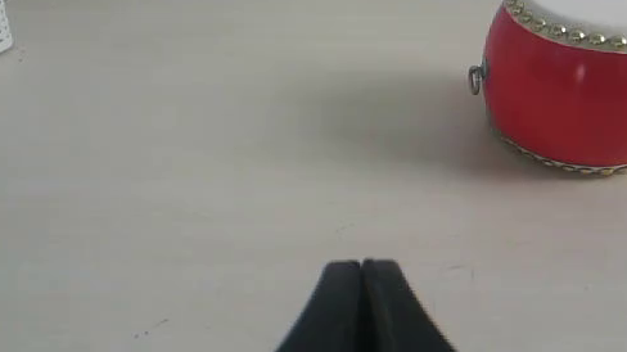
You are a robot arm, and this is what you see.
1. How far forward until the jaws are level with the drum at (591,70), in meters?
0.259
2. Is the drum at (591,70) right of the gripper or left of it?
right
